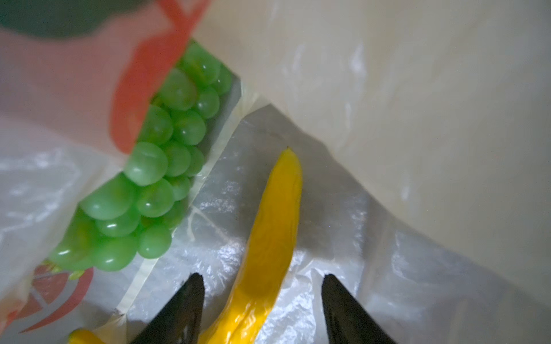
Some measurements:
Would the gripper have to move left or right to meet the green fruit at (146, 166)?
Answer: left
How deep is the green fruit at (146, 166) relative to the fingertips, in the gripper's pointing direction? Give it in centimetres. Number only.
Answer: 1.5
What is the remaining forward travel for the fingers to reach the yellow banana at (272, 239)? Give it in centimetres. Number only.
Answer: 1.7
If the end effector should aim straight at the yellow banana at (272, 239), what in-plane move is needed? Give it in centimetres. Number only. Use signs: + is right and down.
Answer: 0.6, -0.9
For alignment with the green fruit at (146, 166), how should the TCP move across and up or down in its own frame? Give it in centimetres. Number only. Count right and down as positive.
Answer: -5.0, -5.2
